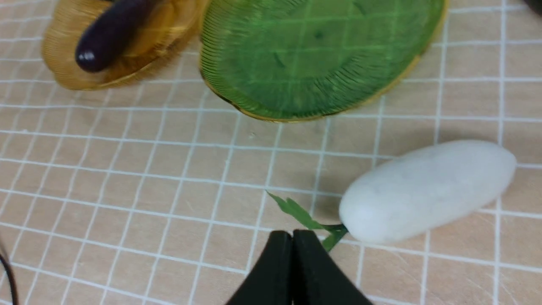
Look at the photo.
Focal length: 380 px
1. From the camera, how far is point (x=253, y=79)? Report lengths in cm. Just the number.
40.9
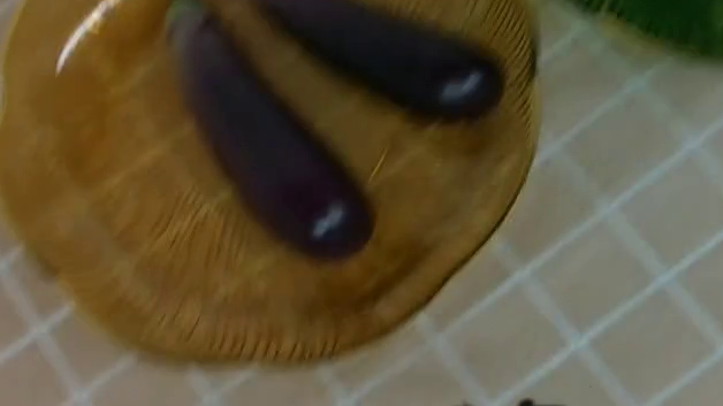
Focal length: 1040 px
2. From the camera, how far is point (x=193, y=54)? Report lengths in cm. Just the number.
48.4
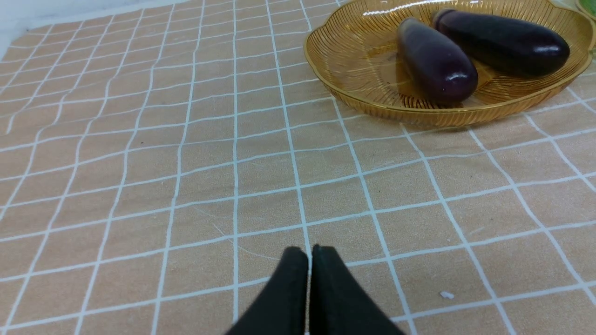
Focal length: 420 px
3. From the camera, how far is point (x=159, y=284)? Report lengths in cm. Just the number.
26.8
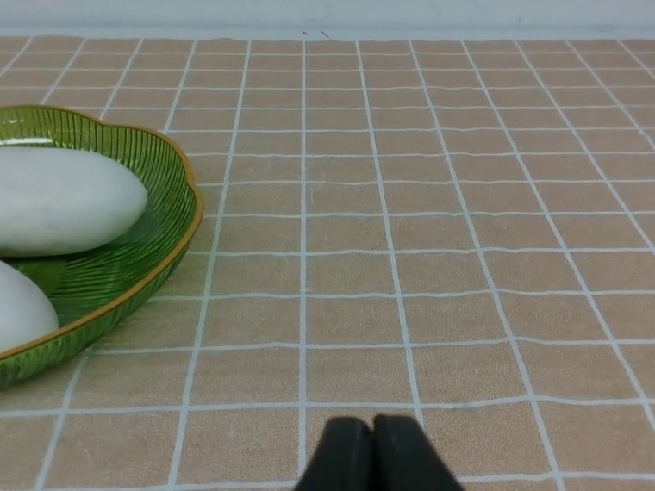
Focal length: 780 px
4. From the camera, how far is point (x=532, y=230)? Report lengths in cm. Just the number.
43.9
